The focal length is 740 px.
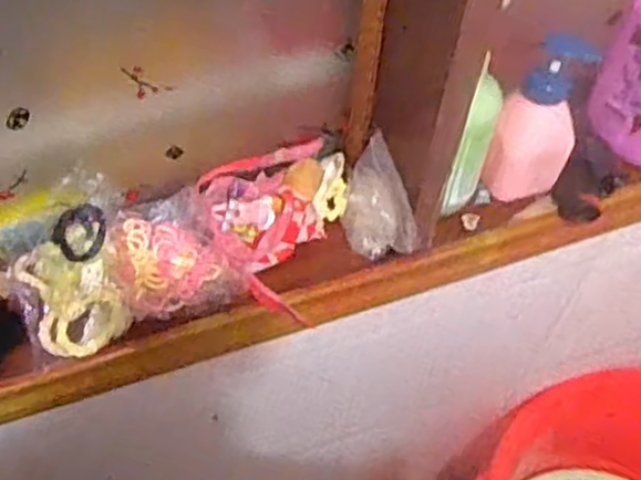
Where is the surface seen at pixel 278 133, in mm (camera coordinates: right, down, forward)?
(-40, -99, 684)

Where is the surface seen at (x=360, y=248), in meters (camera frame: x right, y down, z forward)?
(0.035, 0.008, 0.687)

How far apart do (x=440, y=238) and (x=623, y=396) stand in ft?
2.394

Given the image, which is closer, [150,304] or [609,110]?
[150,304]

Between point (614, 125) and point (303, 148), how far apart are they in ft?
0.962

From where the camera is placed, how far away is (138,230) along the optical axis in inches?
25.35

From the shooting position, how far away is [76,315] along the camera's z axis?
0.603m

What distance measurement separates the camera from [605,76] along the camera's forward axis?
28.24 inches

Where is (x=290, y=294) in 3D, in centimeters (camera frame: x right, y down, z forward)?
(-2.8, 4.9, 65.9)

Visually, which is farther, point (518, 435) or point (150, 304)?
point (518, 435)

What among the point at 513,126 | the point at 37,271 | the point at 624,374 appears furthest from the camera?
the point at 624,374

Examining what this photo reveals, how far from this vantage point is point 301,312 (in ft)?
2.191

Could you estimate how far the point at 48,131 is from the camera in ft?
1.957

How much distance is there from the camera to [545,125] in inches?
26.45

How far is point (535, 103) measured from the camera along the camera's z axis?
664 millimetres

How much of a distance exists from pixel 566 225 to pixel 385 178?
0.597 ft

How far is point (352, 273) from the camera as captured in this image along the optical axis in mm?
678

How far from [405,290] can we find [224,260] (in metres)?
0.179

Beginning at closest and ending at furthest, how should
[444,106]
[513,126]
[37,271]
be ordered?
[444,106], [37,271], [513,126]

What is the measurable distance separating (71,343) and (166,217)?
14.2 centimetres

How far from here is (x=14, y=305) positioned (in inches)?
24.28

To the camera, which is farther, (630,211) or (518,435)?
(518,435)

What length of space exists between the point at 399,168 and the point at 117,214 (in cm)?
25.2
